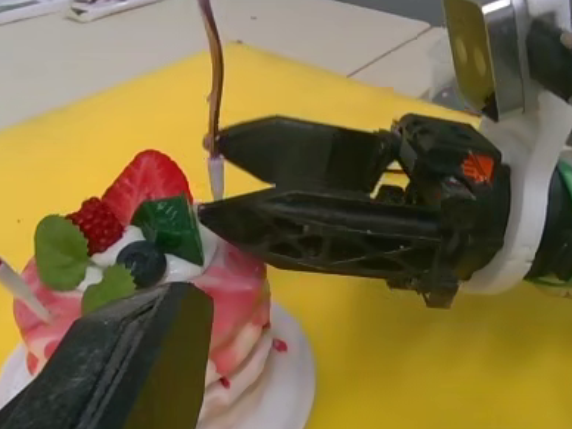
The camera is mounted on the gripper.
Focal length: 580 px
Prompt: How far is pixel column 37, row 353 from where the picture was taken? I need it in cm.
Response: 19.2 centimeters.

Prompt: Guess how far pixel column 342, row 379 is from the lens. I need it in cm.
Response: Looks like 24.6 centimeters.

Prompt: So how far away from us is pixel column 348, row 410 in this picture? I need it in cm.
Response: Its depth is about 23.3 centimeters.

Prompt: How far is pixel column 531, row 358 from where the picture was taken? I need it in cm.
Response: 25.1 centimeters, roughly.

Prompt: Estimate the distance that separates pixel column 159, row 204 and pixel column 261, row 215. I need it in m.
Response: I get 0.037 meters.

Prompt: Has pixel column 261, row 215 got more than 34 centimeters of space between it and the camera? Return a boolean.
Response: false

